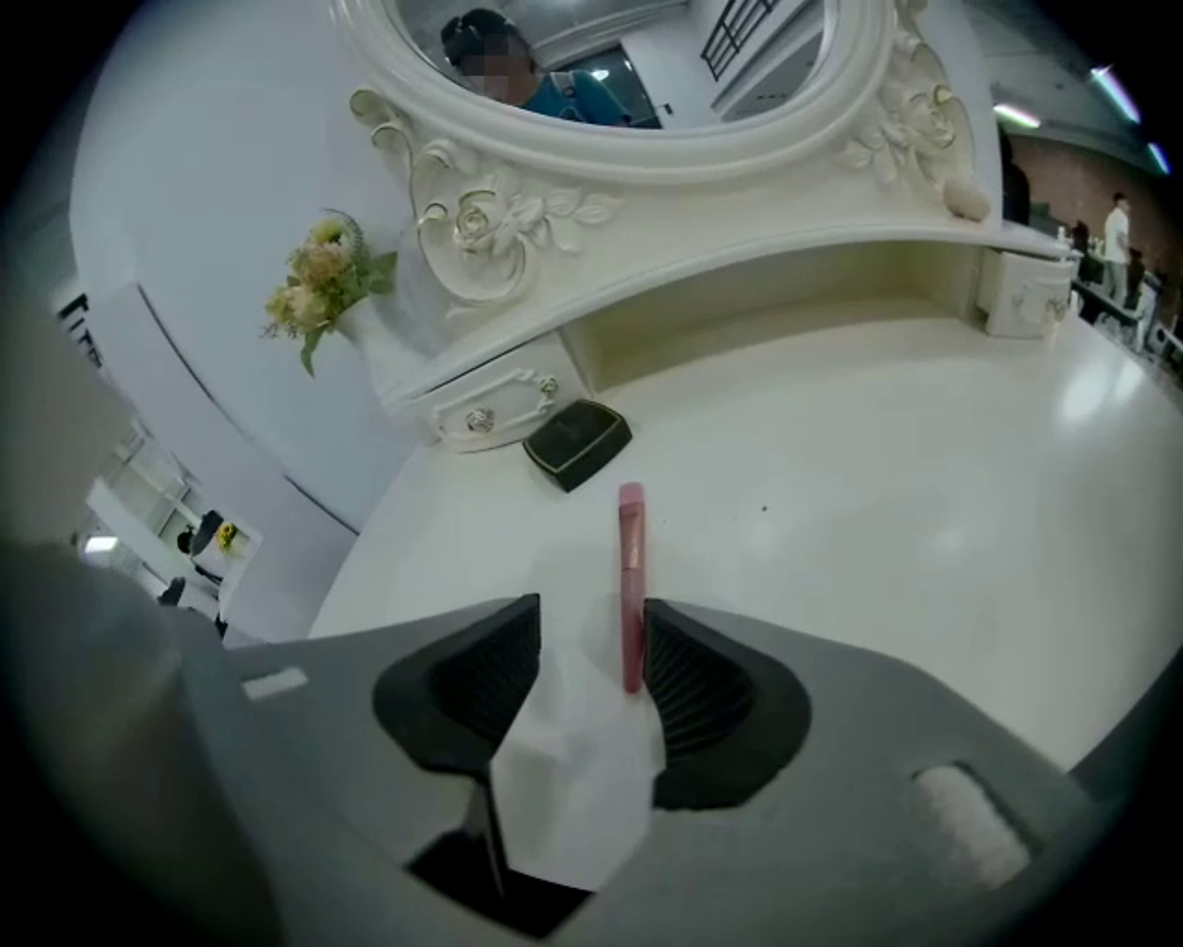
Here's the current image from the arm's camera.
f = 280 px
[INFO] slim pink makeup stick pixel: <633, 574>
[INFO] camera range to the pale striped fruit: not visible
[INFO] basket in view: false
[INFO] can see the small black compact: true
